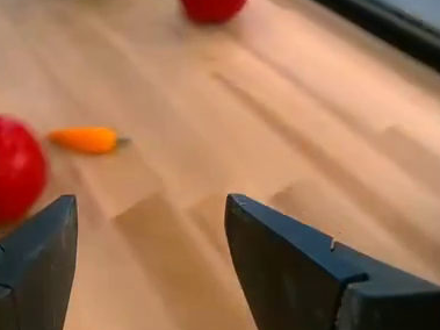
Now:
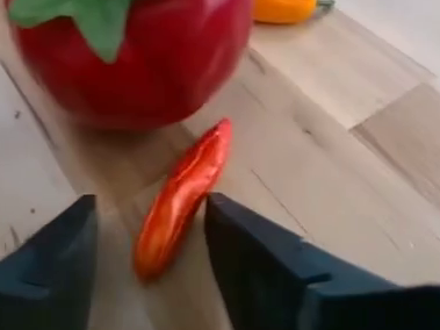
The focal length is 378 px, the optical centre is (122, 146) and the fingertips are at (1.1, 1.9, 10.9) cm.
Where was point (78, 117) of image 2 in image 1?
out of view
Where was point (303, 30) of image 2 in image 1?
[108, 157]
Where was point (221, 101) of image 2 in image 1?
[52, 200]
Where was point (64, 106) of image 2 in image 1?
out of view
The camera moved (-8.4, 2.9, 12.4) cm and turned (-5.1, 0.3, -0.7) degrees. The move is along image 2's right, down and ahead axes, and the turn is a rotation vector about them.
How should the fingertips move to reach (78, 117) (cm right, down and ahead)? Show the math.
Match in image 1: out of view, so can't triangulate
Depth by eye ~ 10.5 cm
Right of the camera = (x - centre x) * depth / focal length = (78 - 122) * 10.5 / 378 = -1.2 cm
Down from the camera = (y - centre y) * depth / focal length = (117 - 146) * 10.5 / 378 = -0.8 cm
Offset = (right, down, depth) - fingertips = (-1.2, -0.8, 10.5) - (1.1, 1.9, 10.9) = (-2.3, -2.7, -0.4) cm
Between the fingers? no
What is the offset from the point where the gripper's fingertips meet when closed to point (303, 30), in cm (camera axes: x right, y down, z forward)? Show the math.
Match in image 1: (108, 157)
Lens distortion: small
Without the rotation = (108, 157) rotated by (5.1, -0.3, 0.7) degrees = (106, 123)
Parallax in x = 106 - 303 = -197 px
Pixels from centre = 106 - 122 = -16 px
Depth = (focal length * move right - pixels from centre * move ahead) / parallax = (378 * (-8.4) - (-16) * 12.4) / (-197) = (-3175.2 - (-198.4)) / (-197) = -2976.8 / (-197) = 15.1 cm
Right of the camera = (x - centre x) * depth / focal length = (303 - 122) * 15.1 / 378 = 7.2 cm
Down from the camera = (y - centre y) * depth / focal length = (30 - 146) * 15.1 / 378 = -4.6 cm
Offset = (right, down, depth) - fingertips = (7.2, -4.6, 15.1) - (1.1, 1.9, 10.9) = (6.1, -6.5, 4.2) cm
Between the fingers? no
